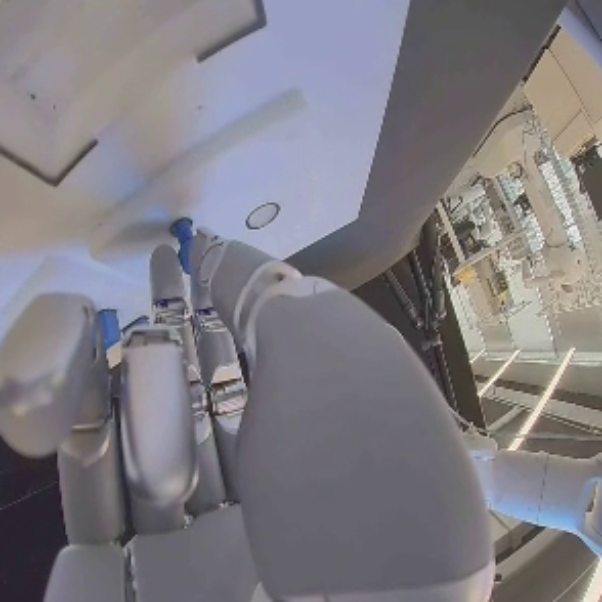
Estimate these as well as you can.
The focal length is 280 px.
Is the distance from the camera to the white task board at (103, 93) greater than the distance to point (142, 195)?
No.
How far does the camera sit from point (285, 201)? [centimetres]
It's about 16.7 cm away.
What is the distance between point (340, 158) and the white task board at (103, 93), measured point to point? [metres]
Estimated: 0.133 m.
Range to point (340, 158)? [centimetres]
Depth: 15.9 cm.
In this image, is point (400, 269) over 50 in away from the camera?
No.
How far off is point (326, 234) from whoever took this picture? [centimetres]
The depth is 26.0 cm.
